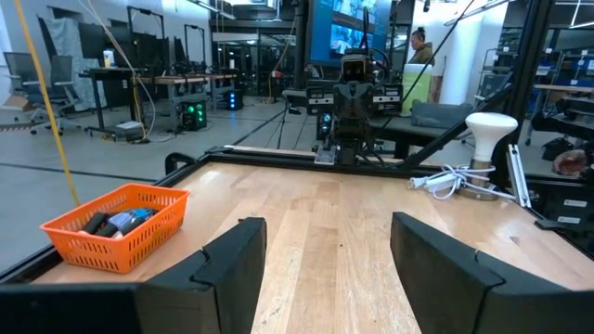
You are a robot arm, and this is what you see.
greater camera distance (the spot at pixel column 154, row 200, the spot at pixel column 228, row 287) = spot at pixel column 154, row 200
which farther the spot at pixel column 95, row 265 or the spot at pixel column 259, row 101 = spot at pixel column 259, row 101
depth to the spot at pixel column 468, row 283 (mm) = 64
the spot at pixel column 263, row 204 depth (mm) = 566
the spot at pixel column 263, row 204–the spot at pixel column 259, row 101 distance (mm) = 4601
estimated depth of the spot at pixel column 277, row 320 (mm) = 311
